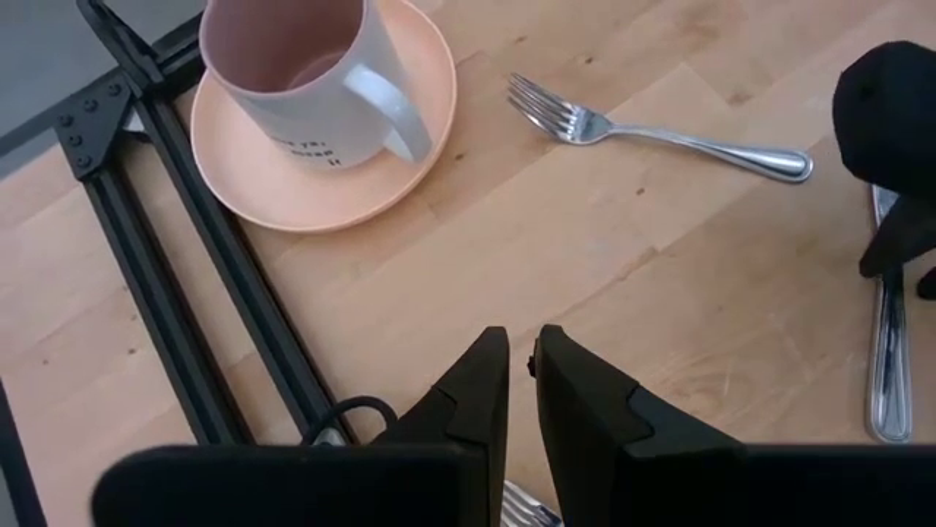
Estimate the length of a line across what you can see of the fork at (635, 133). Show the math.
Physical size ≈ 18.9 cm
Edge pixels: (508, 99), (804, 179)
Apparent size = √((804 − 508)² + (179 − 99)²) = 307 px
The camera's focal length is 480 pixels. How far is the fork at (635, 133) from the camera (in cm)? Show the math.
Distance from the camera = focal length × physical size ÷ apparent size = 480 × 18.9 ÷ 307 = 29.6 cm
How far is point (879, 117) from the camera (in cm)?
18.9
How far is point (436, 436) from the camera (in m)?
0.06
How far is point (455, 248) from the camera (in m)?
0.30
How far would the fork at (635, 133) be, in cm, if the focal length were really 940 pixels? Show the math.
Distance from the camera = focal length × physical size ÷ apparent size = 940 × 18.9 ÷ 307 = 57.9 cm
